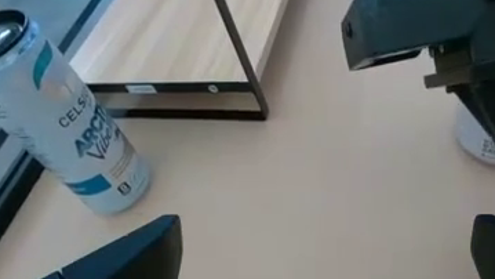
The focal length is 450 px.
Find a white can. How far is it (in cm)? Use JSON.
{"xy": [8, 68], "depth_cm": 24.8}
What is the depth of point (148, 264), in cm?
8.6
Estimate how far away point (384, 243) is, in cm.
29.1
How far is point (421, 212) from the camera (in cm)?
29.9
